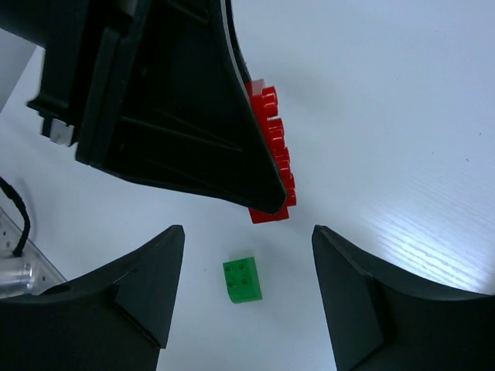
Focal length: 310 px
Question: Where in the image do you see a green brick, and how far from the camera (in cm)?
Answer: column 242, row 280, 32.6 centimeters

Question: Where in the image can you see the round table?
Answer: Not in this picture.

